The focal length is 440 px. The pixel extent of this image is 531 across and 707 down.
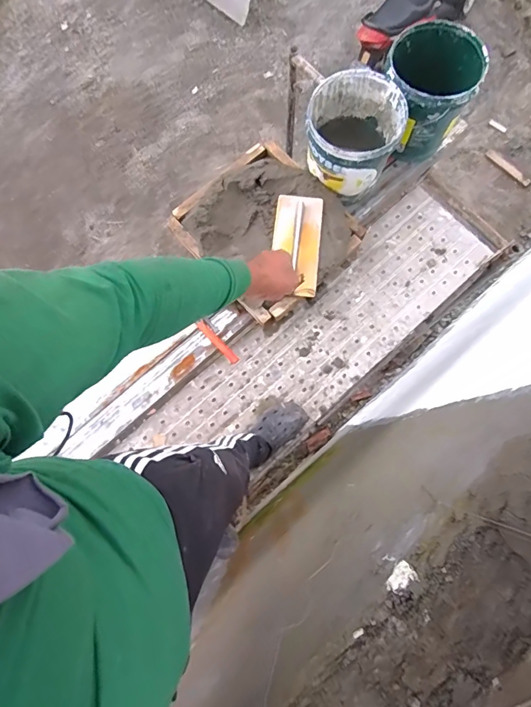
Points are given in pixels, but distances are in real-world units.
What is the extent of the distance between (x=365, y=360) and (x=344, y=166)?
0.64m

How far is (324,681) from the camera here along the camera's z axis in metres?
0.59

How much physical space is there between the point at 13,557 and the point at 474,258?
1732mm

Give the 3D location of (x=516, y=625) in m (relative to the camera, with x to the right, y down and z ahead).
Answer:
(0.338, 0.366, 0.586)

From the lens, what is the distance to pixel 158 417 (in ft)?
4.86

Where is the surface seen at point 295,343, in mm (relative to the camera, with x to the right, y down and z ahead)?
(107, -36, 1548)

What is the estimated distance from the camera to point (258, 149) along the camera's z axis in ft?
5.17

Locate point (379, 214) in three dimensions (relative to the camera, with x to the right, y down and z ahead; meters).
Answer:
(0.435, -0.528, 1.658)

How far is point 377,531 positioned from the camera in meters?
0.83

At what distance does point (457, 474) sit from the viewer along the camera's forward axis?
75.2 cm

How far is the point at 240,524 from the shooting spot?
2.77m

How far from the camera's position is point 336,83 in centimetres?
138.0

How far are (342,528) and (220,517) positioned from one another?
0.46 metres

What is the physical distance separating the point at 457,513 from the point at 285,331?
0.99m

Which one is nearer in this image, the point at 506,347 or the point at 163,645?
the point at 163,645

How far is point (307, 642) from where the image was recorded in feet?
2.12

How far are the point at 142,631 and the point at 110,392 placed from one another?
117.5 centimetres

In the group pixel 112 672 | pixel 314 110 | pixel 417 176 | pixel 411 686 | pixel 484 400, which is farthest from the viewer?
pixel 417 176

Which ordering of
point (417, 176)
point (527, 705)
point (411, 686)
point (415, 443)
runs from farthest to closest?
1. point (527, 705)
2. point (417, 176)
3. point (415, 443)
4. point (411, 686)

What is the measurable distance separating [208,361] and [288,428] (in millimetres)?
360

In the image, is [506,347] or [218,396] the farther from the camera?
[506,347]

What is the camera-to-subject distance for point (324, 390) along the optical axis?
1.51m

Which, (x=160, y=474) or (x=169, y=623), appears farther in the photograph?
(x=160, y=474)
